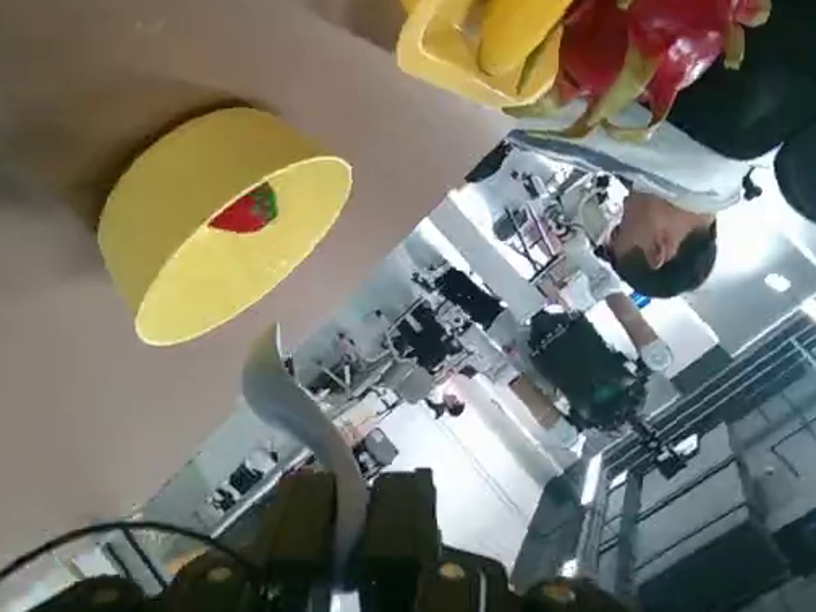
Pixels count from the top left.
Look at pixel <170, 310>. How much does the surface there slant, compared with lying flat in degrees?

54°

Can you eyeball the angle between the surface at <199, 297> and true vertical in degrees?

36°

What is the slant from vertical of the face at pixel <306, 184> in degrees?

38°

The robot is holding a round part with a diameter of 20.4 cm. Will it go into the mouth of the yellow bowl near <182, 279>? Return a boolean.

false

